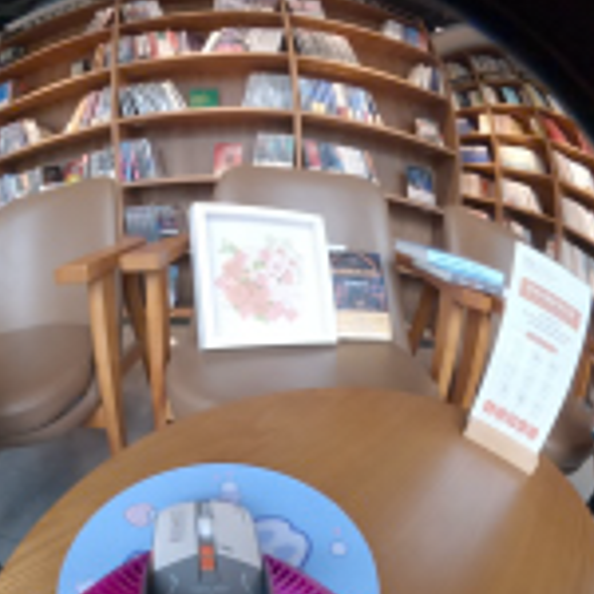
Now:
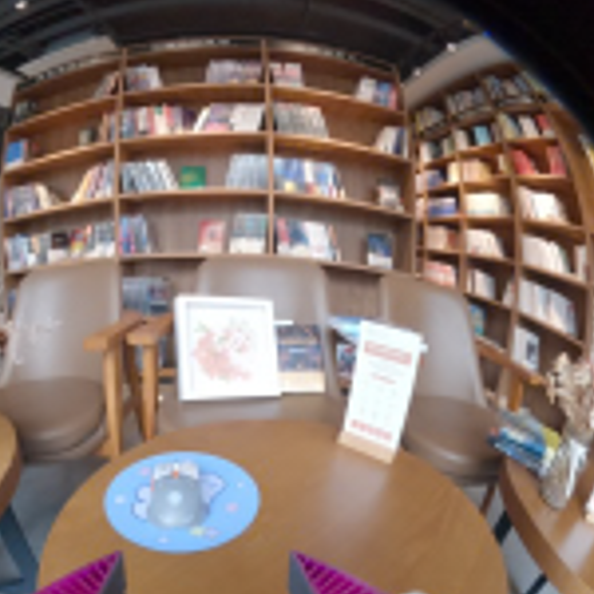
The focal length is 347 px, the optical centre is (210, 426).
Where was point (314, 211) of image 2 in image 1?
[347, 138]
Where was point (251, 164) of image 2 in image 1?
[272, 85]
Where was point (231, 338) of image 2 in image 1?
[270, 263]
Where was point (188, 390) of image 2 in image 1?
[211, 333]
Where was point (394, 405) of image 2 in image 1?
[549, 389]
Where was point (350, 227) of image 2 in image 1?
[386, 158]
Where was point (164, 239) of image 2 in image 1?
[173, 164]
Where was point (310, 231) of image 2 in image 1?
[345, 156]
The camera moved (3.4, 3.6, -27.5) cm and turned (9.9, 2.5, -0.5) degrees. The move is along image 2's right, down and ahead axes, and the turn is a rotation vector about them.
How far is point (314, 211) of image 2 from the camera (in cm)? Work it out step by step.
Match in image 1: (347, 138)
Lens distortion: too large to triangulate
Estimated depth ≈ 176.9 cm
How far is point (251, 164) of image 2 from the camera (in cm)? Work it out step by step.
Match in image 1: (272, 85)
Lens distortion: too large to triangulate
Estimated depth ≈ 148.5 cm
